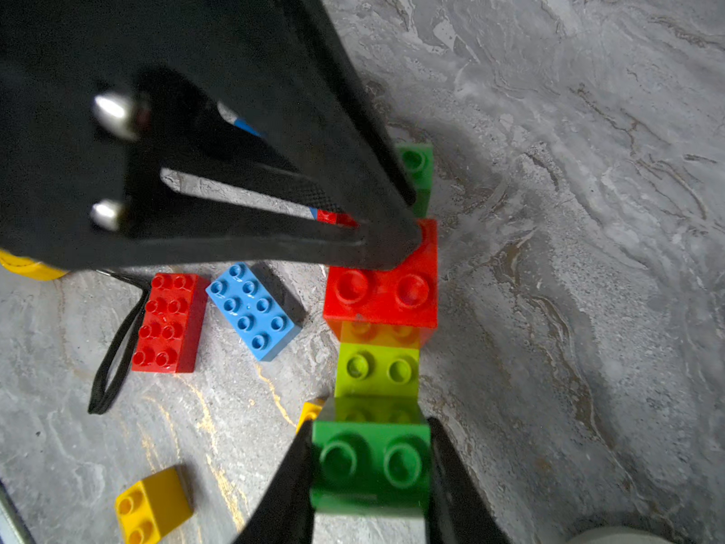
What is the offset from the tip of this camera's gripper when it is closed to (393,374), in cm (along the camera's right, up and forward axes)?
(0.7, 1.6, 1.0)

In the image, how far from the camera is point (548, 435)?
0.191 m

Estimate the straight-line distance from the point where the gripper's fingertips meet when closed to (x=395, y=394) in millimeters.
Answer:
16

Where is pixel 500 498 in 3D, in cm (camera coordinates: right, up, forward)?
(8.4, -12.7, 18.5)

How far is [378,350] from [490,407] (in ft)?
0.437

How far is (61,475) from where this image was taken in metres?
0.211

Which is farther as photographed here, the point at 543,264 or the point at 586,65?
the point at 586,65

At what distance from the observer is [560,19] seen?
0.284 meters

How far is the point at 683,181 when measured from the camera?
0.229 metres

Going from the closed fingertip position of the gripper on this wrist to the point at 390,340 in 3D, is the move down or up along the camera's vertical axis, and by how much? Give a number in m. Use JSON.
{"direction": "up", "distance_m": 0.028}

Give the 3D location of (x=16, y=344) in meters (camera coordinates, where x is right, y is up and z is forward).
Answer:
(-0.262, -0.051, 0.240)

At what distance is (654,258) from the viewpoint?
0.705 ft

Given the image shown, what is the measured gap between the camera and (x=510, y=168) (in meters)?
0.245

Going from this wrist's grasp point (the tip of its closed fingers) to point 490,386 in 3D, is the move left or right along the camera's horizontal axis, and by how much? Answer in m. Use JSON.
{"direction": "right", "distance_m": 0.082}

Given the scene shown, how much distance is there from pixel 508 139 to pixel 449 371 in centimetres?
18.4

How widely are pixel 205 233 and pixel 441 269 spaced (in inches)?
7.24

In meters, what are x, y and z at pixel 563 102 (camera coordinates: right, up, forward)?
(0.175, 0.138, 0.258)

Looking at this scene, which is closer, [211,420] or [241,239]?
[241,239]

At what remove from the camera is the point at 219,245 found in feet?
0.233

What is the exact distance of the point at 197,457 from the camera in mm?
207

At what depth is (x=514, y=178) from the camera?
242 mm

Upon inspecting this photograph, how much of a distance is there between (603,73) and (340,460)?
1.165 feet

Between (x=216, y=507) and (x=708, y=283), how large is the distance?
359 mm

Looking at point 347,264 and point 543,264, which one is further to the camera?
point 543,264

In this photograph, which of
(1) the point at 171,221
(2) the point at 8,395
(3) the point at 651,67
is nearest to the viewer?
(1) the point at 171,221

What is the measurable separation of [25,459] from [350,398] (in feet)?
0.867

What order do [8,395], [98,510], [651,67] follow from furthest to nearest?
[651,67] → [8,395] → [98,510]
